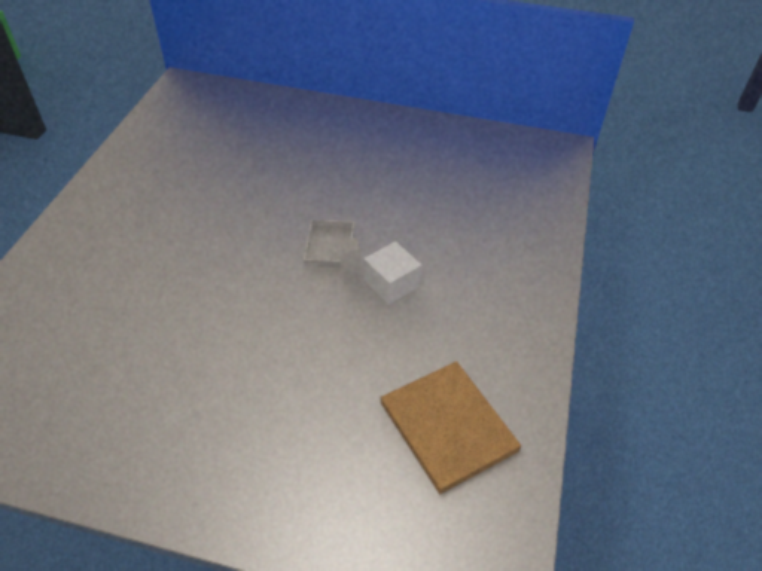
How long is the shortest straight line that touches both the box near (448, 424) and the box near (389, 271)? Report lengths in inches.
7.3 inches
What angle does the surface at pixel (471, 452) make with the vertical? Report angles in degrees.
90 degrees
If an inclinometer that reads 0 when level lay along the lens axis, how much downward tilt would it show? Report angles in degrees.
49 degrees
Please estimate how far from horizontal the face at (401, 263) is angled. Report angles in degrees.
0 degrees
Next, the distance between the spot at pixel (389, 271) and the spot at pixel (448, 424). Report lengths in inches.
12.7 inches
